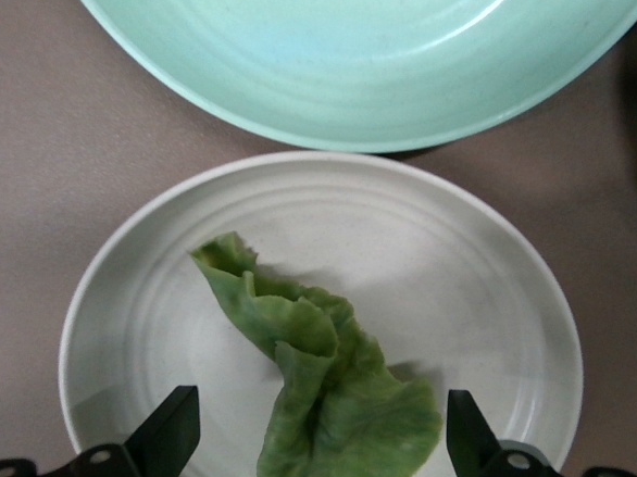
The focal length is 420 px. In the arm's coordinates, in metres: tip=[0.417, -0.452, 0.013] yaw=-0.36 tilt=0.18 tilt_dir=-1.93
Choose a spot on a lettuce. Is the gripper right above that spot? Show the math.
Lettuce: pixel (319, 398)
Where the gripper would land: (323, 409)
Gap right in the image ≈ -0.002 m
Gap up in the image ≈ 0.007 m
Image right, in the arm's axes = (cos(yaw), sin(yaw)) = (cos(-0.36), sin(-0.36)) = (0.936, -0.352)
Image up, in the arm's axes = (-sin(yaw), cos(yaw)) = (0.352, 0.936)
Move = gap right * image right + gap up * image up = -0.002 * (0.936, -0.352) + 0.007 * (0.352, 0.936) = (0.001, 0.007) m
New position = tip + move = (0.417, -0.452) + (0.001, 0.007) = (0.418, -0.445) m
Distance to move = sqrt(0.001^2 + 0.007^2) = 0.007 m
Lined up (within 0.02 m)? 0.007 < 0.02, so yes
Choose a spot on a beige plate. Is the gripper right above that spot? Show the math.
Beige plate: pixel (477, 278)
Where the gripper would land: (323, 409)
Gap right in the image ≈ 0.059 m
Gap up in the image ≈ 0.050 m
Image right, in the arm's axes = (cos(yaw), sin(yaw)) = (cos(-0.36), sin(-0.36)) = (0.936, -0.352)
Image up, in the arm's axes = (-sin(yaw), cos(yaw)) = (0.352, 0.936)
Move = gap right * image right + gap up * image up = 0.059 * (0.936, -0.352) + 0.050 * (0.352, 0.936) = (0.073, 0.026) m
New position = tip + move = (0.417, -0.452) + (0.073, 0.026) = (0.490, -0.426) m
Distance to move = sqrt(0.073^2 + 0.026^2) = 0.077 m
Lined up (within 0.02 m)? 0.077 >= 0.02, so no
